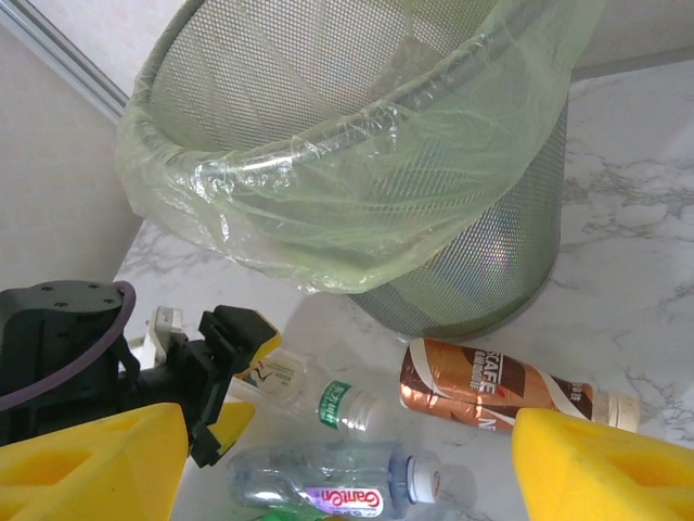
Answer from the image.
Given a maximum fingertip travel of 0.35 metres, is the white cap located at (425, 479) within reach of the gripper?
yes
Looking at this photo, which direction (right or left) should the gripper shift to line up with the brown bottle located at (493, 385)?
right
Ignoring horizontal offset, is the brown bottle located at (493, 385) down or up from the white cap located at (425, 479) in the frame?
up
